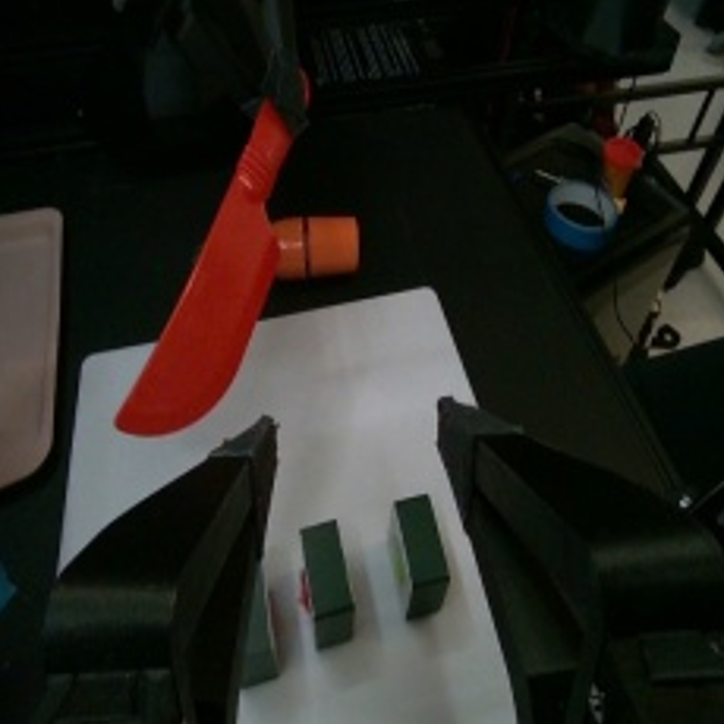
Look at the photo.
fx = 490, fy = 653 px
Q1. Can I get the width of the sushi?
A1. 2.0 centimeters

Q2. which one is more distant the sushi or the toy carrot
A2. The toy carrot

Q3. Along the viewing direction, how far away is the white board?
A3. 32.6 centimeters

